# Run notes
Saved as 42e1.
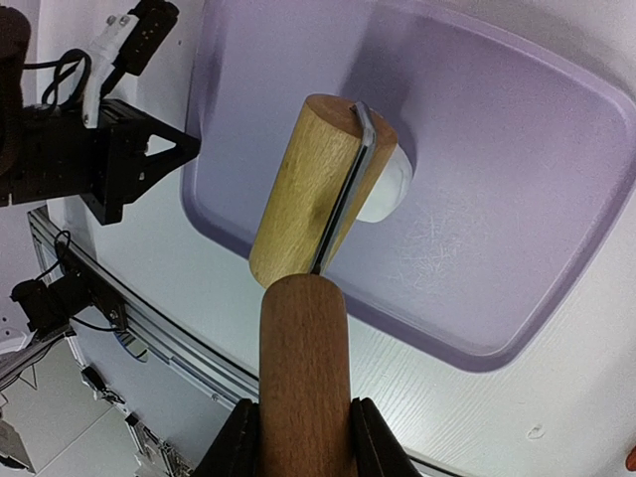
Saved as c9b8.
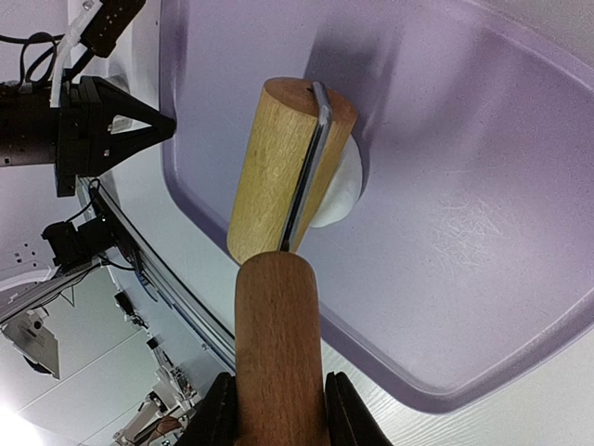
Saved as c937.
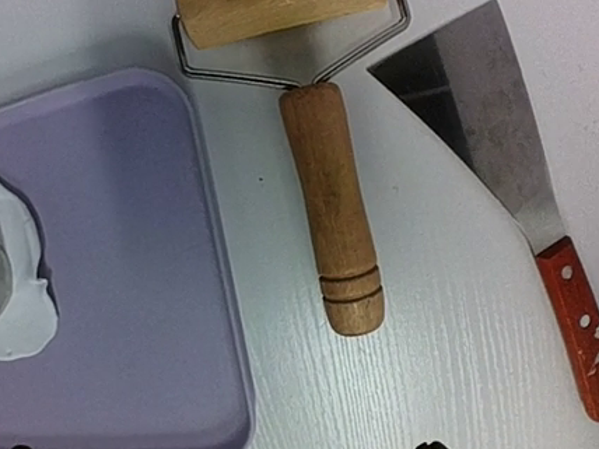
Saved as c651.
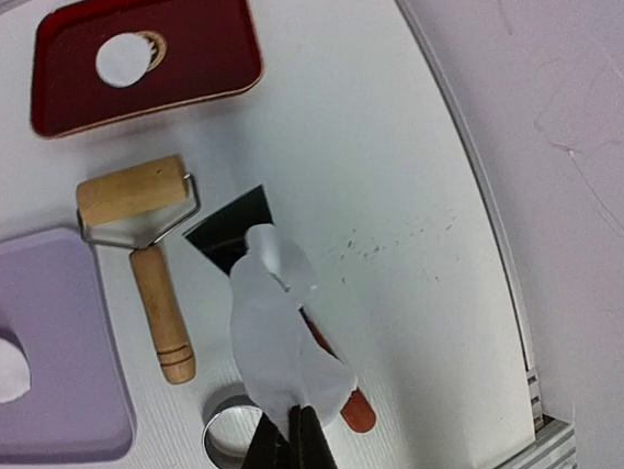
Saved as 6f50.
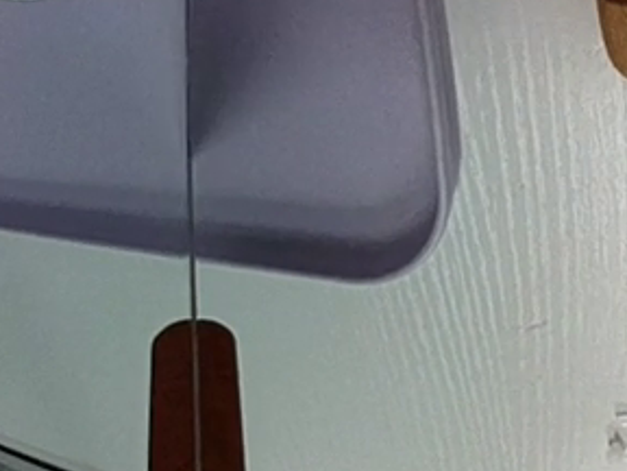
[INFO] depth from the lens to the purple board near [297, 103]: 22 centimeters.
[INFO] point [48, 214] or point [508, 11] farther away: Point [48, 214].
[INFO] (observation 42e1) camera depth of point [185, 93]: 26 centimeters.
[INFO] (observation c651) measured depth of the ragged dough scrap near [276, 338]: 11 centimeters.
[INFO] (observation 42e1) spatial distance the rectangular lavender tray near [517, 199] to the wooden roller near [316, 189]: 14 centimeters.
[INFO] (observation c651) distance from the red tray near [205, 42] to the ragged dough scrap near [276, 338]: 34 centimeters.
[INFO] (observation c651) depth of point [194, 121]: 33 centimeters.
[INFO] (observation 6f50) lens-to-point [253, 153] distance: 23 centimeters.
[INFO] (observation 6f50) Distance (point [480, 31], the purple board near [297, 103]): 6 centimeters.
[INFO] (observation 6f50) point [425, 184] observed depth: 21 centimeters.
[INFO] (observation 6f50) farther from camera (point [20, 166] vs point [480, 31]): Point [20, 166].
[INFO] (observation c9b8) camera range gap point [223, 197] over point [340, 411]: 15 centimeters.
